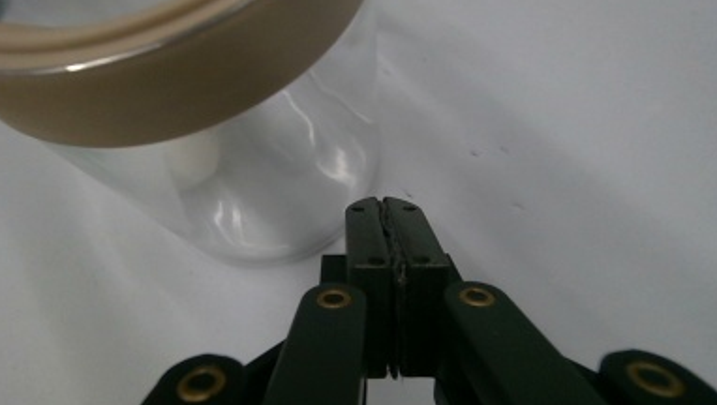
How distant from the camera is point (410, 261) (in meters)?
0.078

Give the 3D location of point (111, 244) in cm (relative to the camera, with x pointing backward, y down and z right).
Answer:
(-13.9, 1.5, -8.7)

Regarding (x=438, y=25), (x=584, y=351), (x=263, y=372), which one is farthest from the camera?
(x=438, y=25)

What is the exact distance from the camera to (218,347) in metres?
0.124

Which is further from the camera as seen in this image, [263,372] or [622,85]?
[622,85]

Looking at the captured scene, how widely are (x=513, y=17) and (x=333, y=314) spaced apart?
0.148 m

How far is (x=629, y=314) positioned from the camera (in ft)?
0.394

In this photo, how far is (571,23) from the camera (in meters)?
0.161

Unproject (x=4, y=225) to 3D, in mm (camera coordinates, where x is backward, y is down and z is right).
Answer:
(-144, 9, -130)

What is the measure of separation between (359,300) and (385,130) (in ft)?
0.289

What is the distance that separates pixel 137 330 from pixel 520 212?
5.08 inches

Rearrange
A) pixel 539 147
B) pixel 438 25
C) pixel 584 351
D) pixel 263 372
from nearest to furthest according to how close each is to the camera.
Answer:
pixel 263 372 → pixel 584 351 → pixel 539 147 → pixel 438 25

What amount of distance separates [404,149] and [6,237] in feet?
0.485

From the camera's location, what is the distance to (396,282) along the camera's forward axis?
3.15 inches

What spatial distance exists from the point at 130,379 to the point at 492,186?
130mm

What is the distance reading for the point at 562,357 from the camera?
0.058 metres

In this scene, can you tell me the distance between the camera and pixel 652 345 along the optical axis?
0.117 metres

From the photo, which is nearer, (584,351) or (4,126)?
(584,351)

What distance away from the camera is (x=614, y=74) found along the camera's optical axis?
0.151 meters

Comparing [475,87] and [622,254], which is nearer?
[622,254]

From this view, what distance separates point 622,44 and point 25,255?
0.759ft

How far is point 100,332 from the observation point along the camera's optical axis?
128 mm

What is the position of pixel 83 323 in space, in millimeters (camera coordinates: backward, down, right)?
(-129, 40, -90)
